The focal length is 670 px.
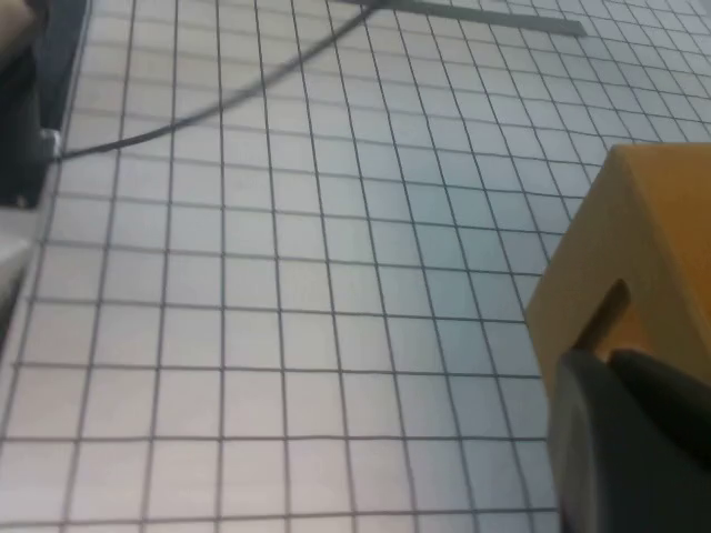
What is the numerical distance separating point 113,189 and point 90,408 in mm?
180

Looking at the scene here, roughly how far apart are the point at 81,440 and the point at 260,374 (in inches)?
4.52

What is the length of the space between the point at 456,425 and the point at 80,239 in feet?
0.956

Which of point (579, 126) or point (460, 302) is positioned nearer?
point (460, 302)

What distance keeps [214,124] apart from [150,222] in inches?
5.05

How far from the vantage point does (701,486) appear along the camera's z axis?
62 millimetres

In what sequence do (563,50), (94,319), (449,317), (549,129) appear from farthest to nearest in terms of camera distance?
(563,50) > (549,129) > (449,317) > (94,319)

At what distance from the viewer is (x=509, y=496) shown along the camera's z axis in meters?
0.446

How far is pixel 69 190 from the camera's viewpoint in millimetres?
493

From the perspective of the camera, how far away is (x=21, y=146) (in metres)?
0.473

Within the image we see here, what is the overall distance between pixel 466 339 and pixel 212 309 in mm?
194

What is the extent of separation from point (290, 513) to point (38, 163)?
1.014 ft

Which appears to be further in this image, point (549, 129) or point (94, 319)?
point (549, 129)

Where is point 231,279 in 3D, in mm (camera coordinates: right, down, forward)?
(-84, 4, 488)

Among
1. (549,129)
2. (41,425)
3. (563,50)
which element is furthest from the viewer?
(563,50)

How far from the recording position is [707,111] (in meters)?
0.861

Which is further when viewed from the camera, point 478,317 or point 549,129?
point 549,129

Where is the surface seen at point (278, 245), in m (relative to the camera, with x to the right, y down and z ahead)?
(-0.053, -0.022, 0.521)

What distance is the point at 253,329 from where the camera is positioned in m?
0.467

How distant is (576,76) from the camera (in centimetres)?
82.4

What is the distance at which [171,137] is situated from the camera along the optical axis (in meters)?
0.557

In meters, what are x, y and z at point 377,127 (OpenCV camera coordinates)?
(0.030, -0.143, 0.650)

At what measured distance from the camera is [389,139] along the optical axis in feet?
2.112
